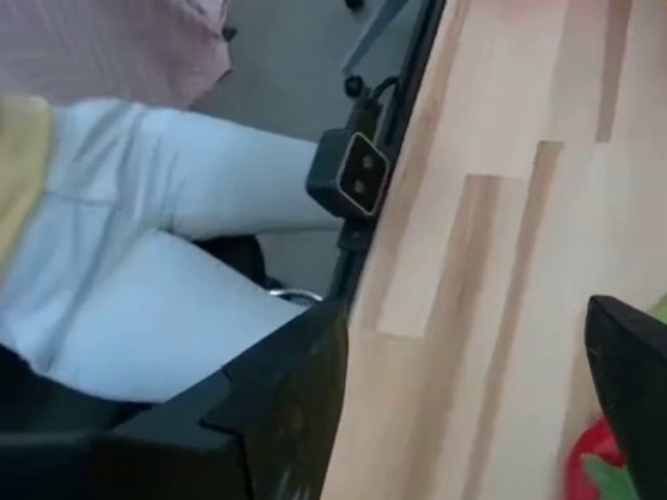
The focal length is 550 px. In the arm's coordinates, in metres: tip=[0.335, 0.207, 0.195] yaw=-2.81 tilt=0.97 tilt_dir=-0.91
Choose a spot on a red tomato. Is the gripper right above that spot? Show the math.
Red tomato: pixel (598, 441)
Where the gripper would land: (593, 441)
Offset right in the picture ≈ 0.002 m
Offset up in the picture ≈ -0.001 m
Picture right, in the arm's axes = (cos(yaw), sin(yaw)) = (cos(-2.81), sin(-2.81)) = (-0.946, -0.326)
Picture up, in the arm's axes = (-sin(yaw), cos(yaw)) = (0.326, -0.946)
Move = offset right × picture right + offset up × picture up = 0.002 × (-0.946, -0.326) + (-0.001) × (0.326, -0.946) = (-0.002, 0.000) m
Goal = tip + move = (0.335, 0.207) + (-0.002, 0.000) = (0.333, 0.207) m
Length of the move = √((-0.002)² + 0.000²) = 0.002 m
Lined up (within 0.02 m)? 0.002 < 0.02, so yes
